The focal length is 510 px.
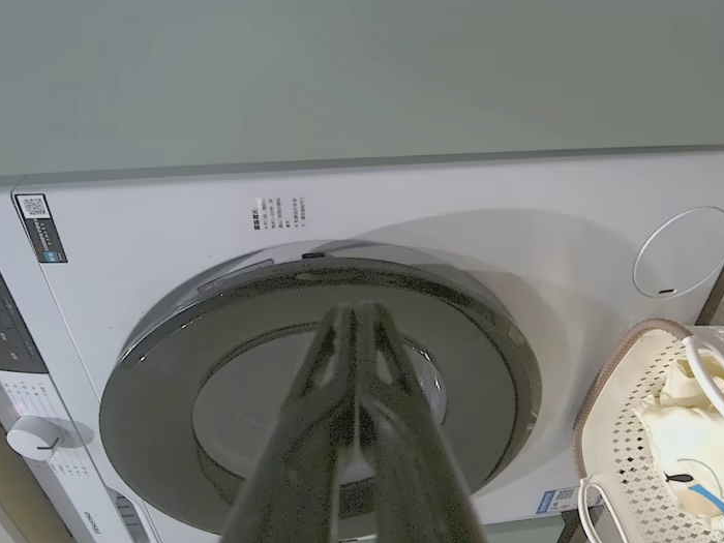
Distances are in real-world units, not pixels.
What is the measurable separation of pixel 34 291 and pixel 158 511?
0.359 meters

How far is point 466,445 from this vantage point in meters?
0.614

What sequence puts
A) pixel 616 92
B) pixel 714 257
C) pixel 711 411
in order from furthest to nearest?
1. pixel 714 257
2. pixel 711 411
3. pixel 616 92

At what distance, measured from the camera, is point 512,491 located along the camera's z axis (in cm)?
74.2

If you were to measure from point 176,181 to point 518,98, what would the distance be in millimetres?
285

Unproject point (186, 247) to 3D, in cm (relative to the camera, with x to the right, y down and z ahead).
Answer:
(-15.5, -2.1, 44.4)

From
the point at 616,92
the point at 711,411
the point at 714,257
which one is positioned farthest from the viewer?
the point at 714,257

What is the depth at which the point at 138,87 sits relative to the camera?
1.191 feet

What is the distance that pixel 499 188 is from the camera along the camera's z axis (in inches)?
17.58

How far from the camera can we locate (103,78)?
0.357m

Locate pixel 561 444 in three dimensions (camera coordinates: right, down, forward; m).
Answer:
(0.265, 0.231, 0.686)

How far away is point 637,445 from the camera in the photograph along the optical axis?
63.2 centimetres

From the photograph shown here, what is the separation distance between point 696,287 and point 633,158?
197 mm

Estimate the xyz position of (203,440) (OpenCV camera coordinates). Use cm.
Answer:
(-18.9, 19.9, 60.4)

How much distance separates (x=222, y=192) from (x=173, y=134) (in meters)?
0.059

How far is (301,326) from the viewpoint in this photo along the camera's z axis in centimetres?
50.1

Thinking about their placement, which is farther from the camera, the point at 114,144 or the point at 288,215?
the point at 288,215

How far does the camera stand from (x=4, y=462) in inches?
23.51

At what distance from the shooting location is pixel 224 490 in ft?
2.123

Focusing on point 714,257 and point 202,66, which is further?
point 714,257

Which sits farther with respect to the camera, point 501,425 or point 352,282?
point 501,425

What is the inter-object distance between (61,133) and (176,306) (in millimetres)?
171

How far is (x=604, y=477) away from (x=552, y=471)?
3.87 inches
